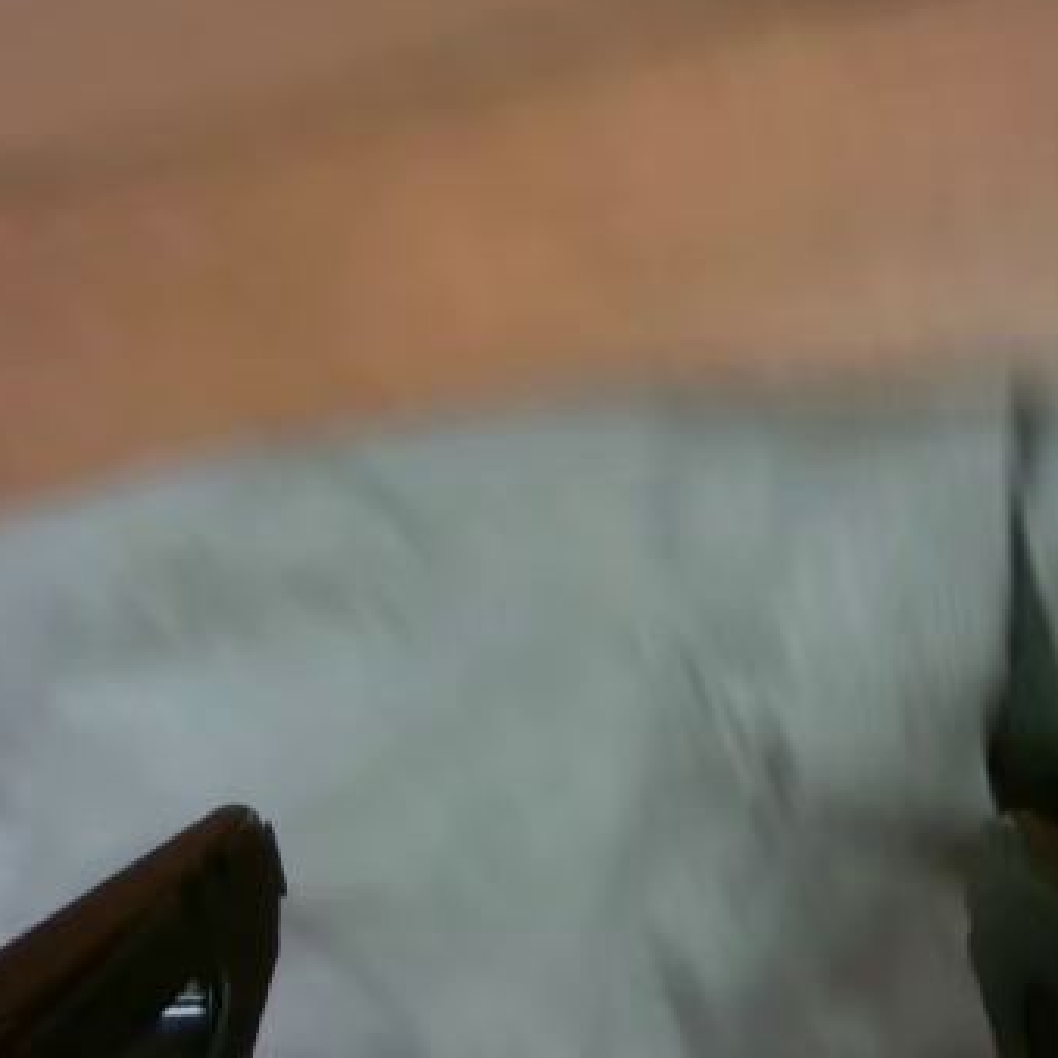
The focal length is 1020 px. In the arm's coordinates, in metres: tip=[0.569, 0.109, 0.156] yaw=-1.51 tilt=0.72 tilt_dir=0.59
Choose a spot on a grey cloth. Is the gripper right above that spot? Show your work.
Grey cloth: pixel (572, 650)
Going straight down, the gripper lands at: (898, 748)
Gap right in the image ≈ -0.089 m
Gap up in the image ≈ 0.022 m
Image right, in the arm's axes = (cos(yaw), sin(yaw)) = (cos(-1.51), sin(-1.51)) = (0.061, -0.998)
Image up, in the arm's axes = (-sin(yaw), cos(yaw)) = (0.998, 0.061)
Move = gap right × image right + gap up × image up = -0.089 × (0.061, -0.998) + 0.022 × (0.998, 0.061) = (0.017, 0.090) m
New position = tip + move = (0.569, 0.109) + (0.017, 0.090) = (0.586, 0.199) m
Length of the move = √(0.017² + 0.090²) = 0.092 m
Lined up (within 0.02 m)? 0.092 ≥ 0.02, so no
